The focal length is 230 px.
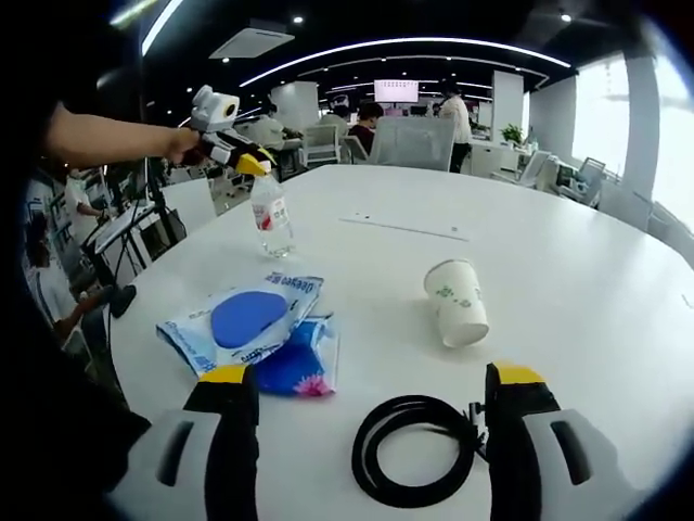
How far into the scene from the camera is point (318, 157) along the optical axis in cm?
257.9

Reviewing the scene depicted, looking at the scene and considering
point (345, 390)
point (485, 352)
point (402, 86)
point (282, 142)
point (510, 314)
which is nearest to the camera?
point (345, 390)

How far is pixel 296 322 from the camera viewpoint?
253mm

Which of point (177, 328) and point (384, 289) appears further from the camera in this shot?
point (384, 289)

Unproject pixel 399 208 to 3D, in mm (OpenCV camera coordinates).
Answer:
(87, -144, 573)

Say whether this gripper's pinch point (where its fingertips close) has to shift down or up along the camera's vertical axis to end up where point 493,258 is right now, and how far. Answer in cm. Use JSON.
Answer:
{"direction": "up", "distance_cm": 6.7}

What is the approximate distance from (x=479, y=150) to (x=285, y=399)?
10.377ft

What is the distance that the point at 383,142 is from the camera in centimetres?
111.4

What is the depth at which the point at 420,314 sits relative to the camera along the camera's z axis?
289mm

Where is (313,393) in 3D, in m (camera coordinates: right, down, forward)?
(-0.050, 0.123, 0.193)

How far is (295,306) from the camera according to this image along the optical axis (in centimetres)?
28.4

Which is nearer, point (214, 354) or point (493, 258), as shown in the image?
point (214, 354)

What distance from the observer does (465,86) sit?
389.7cm

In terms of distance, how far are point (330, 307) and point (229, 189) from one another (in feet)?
13.843

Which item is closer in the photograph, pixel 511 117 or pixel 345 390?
pixel 345 390

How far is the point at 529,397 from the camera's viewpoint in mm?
75

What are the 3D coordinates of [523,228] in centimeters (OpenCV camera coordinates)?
(39.7, -9.3, 47.7)

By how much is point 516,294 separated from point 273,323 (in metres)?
0.345

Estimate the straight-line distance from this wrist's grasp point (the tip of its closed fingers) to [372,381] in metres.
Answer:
0.110

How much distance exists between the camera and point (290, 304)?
0.289m

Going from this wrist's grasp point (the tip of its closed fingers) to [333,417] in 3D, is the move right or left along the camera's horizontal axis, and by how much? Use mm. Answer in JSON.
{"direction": "left", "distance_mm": 42}

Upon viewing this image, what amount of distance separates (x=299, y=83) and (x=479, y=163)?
15.659ft

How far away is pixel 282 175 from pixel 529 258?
12.738 feet

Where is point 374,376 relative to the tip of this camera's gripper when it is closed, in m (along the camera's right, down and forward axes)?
(-0.002, 0.061, 0.095)

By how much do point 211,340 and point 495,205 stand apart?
73.1cm

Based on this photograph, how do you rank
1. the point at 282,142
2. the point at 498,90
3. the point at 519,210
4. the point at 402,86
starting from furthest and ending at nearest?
the point at 498,90 > the point at 282,142 > the point at 402,86 > the point at 519,210

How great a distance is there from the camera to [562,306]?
0.267 metres
